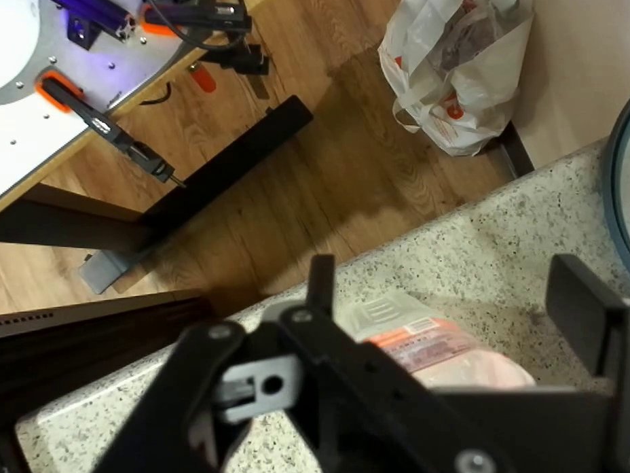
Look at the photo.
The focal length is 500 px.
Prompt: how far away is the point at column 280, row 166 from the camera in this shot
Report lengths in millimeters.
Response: 1323 mm

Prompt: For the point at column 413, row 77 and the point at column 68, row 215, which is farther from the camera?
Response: the point at column 413, row 77

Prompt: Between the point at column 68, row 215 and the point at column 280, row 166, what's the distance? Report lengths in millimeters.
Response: 623 mm

